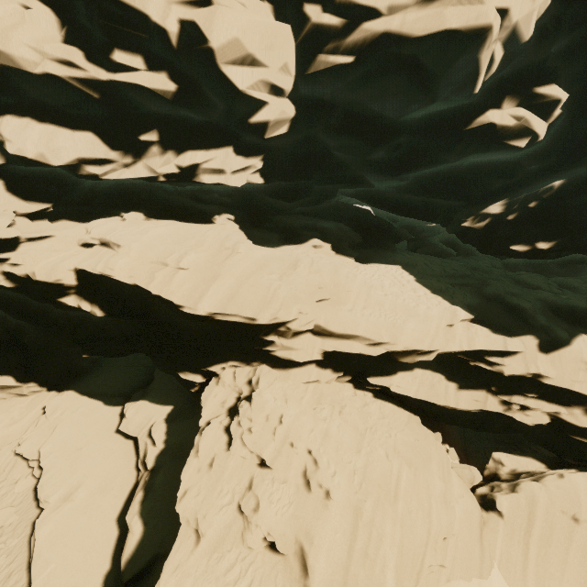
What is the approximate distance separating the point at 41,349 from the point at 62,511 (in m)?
8.46

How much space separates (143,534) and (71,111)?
1485cm

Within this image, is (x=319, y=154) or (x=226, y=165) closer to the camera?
(x=226, y=165)

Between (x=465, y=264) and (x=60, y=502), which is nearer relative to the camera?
(x=60, y=502)

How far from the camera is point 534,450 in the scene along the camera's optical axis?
15.8 m

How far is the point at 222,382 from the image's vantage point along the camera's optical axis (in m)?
12.8

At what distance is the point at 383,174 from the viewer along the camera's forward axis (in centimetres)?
1542

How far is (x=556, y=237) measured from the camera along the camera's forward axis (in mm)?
11148

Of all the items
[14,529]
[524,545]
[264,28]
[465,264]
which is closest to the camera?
[264,28]

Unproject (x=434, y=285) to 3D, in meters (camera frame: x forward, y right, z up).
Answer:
(14.68, 7.04, 0.39)

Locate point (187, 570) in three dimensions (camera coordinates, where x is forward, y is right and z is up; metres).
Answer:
(7.51, -2.71, -7.07)

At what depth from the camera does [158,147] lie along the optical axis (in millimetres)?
10773

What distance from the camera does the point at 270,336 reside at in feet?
37.7

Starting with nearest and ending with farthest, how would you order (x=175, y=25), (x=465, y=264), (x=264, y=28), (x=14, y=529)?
(x=175, y=25)
(x=264, y=28)
(x=14, y=529)
(x=465, y=264)

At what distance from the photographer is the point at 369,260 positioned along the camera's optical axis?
1758 cm

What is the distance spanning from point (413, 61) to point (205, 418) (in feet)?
47.1

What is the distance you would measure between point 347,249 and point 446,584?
13.8 m

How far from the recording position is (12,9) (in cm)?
823

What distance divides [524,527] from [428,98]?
15481 millimetres

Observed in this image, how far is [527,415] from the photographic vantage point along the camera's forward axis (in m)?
11.8

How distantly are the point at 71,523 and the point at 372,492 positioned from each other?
465 inches

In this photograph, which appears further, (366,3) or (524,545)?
(524,545)

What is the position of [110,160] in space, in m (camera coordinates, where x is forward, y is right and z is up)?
(10.62, -6.62, 4.83)
